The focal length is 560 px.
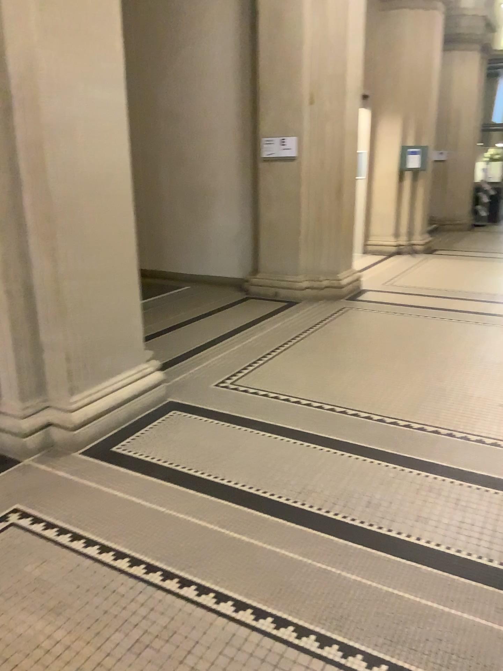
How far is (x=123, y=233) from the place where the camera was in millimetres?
3283

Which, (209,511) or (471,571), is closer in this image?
(471,571)

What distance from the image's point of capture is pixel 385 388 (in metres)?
3.91

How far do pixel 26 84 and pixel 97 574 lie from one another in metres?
2.26

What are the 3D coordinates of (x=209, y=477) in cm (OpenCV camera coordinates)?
(-21, 75, 282)

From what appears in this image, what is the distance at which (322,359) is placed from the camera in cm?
448

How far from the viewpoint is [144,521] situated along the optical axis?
2.45 meters

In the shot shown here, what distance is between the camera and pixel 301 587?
6.74 feet

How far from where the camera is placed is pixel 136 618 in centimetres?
192

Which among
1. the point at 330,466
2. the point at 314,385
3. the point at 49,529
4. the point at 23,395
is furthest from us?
the point at 314,385

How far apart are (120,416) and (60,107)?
1754mm

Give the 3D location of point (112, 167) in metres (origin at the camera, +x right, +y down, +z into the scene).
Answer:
(-0.77, -0.90, 3.12)

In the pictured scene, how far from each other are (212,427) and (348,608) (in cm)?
157

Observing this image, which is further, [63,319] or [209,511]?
[63,319]

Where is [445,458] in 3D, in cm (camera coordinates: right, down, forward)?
(103, 69, 295)

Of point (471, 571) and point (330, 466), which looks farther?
point (330, 466)

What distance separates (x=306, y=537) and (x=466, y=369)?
237 cm

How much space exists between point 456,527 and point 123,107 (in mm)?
2728

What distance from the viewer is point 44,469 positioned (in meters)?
2.87

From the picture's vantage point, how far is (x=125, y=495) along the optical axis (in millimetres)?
2645

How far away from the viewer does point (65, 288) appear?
10.0ft

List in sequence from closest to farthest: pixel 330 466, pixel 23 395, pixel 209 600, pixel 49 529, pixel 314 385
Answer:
pixel 209 600 < pixel 49 529 < pixel 330 466 < pixel 23 395 < pixel 314 385

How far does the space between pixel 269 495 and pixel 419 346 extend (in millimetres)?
2560
